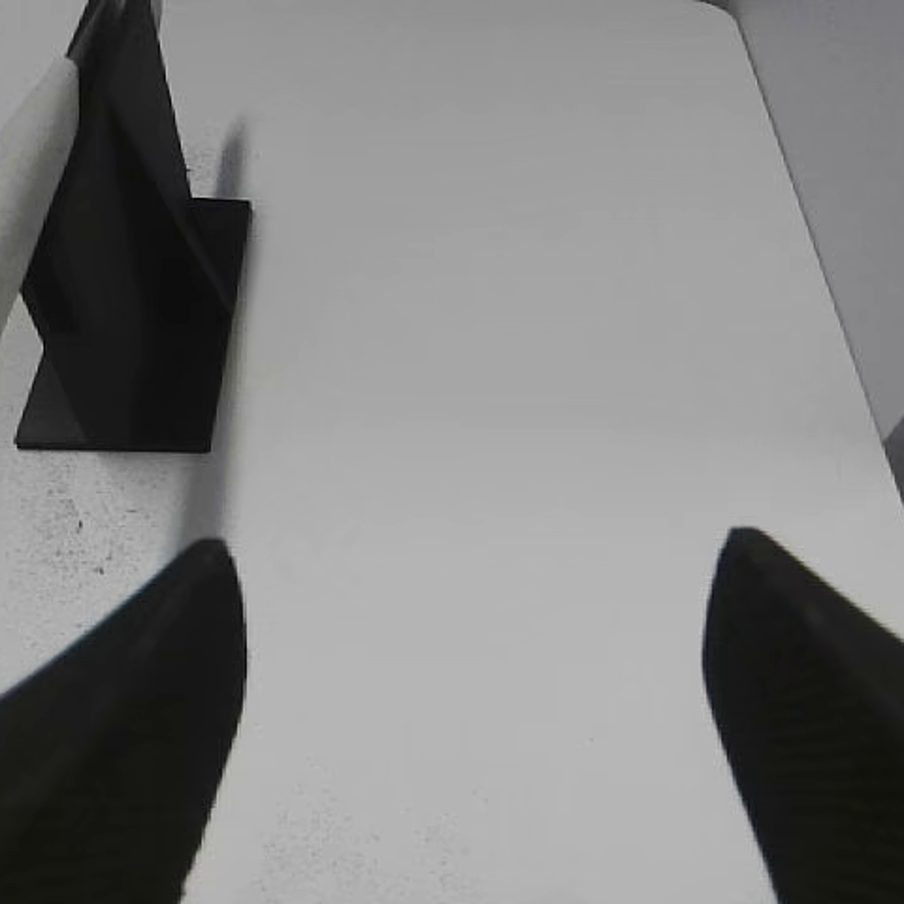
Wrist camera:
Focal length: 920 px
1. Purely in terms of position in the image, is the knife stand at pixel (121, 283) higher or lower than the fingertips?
Higher
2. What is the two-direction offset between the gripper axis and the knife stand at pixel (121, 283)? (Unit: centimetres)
Left: 13.8 centimetres, down: 3.1 centimetres
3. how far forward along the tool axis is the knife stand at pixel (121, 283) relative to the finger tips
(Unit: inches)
10.2 inches
